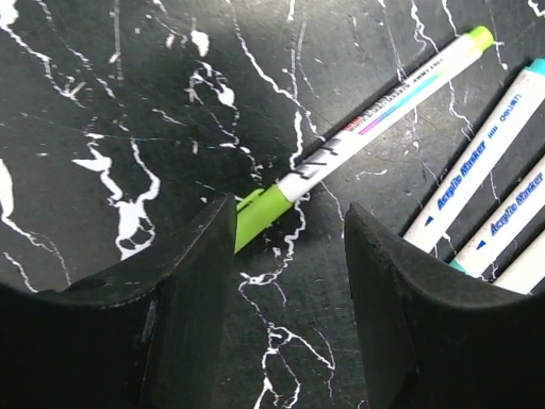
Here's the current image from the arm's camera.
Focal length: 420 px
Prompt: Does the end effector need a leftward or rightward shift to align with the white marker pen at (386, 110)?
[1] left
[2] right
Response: [2] right

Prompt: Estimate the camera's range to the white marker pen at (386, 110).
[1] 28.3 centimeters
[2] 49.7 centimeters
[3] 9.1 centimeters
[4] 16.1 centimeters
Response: [4] 16.1 centimeters

